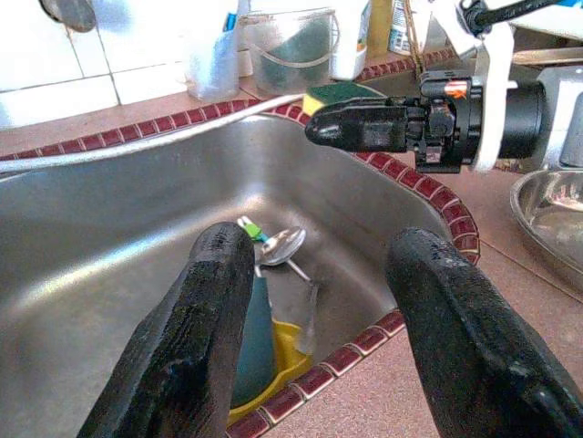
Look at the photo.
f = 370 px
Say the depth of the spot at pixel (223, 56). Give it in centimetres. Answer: Approx. 41.8 cm.
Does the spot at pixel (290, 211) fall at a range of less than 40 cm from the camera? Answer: No.
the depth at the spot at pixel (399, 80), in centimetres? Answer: Approx. 59.4 cm.
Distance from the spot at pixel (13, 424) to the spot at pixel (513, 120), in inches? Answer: Approx. 16.7 in.
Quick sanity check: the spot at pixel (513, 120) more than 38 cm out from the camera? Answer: No.
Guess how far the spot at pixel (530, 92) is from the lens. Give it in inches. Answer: Approx. 8.2 in.
